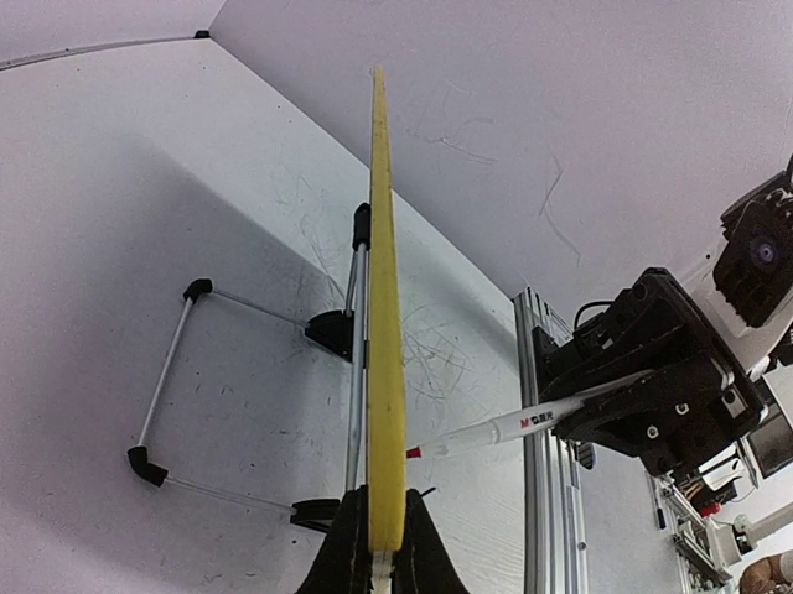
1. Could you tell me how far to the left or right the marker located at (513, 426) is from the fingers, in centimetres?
Right 4.4 centimetres.
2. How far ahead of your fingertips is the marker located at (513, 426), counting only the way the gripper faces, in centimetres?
About 4.2 centimetres.
